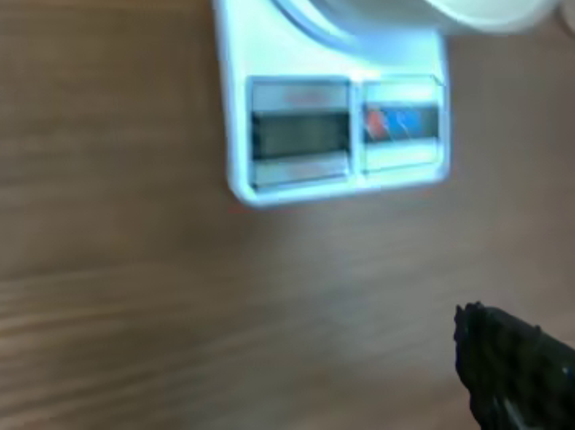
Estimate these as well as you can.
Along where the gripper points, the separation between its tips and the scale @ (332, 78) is 19.3 centimetres.
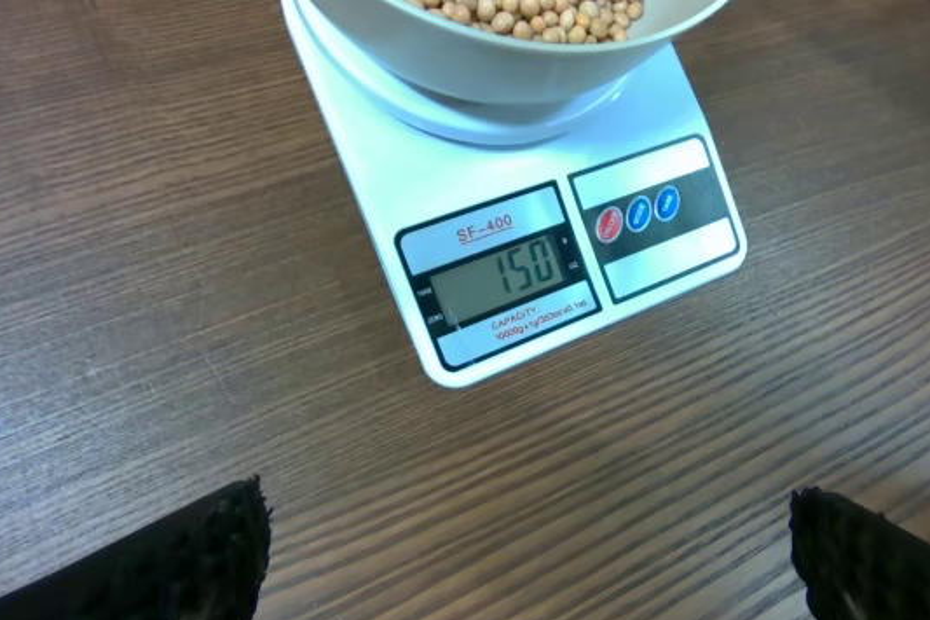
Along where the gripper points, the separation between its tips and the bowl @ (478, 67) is 9.6 centimetres.
